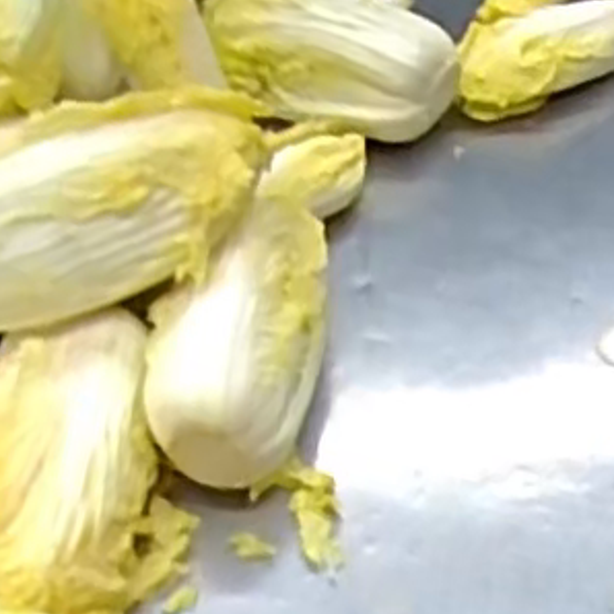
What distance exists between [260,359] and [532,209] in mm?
228

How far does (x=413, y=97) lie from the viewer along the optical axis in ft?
2.358

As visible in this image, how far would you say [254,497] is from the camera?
57.4 cm

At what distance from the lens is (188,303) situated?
56.7 cm

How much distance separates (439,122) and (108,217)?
0.915ft

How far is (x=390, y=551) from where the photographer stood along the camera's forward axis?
551 millimetres

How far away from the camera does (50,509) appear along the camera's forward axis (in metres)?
0.520

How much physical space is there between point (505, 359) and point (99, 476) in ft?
0.728

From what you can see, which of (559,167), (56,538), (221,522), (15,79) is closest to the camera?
(56,538)

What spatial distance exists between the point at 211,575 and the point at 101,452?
71mm

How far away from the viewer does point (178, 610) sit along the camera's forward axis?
54.0cm

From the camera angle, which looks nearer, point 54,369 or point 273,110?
point 54,369

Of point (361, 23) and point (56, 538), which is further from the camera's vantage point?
point (361, 23)

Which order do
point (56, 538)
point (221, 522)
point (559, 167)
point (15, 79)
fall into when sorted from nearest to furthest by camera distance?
point (56, 538) → point (221, 522) → point (15, 79) → point (559, 167)

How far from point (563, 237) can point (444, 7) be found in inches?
10.78

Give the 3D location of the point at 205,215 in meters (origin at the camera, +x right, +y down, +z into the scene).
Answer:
(-0.044, -0.041, 0.567)

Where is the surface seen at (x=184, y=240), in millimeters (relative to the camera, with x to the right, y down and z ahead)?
(-54, -30, 568)

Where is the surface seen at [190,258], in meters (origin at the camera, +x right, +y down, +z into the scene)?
(-0.051, -0.022, 0.571)

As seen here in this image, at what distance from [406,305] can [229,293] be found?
131 mm

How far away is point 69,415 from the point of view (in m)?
0.547

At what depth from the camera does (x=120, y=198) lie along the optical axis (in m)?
0.556

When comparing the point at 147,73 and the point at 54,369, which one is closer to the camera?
the point at 54,369

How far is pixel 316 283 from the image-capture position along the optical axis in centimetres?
61.0
